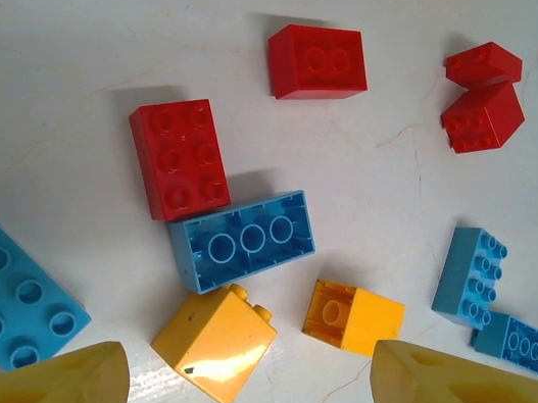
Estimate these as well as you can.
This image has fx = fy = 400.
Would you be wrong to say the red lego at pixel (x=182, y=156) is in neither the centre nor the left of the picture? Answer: yes
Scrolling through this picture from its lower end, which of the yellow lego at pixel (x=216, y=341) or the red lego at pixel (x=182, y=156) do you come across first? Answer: the yellow lego
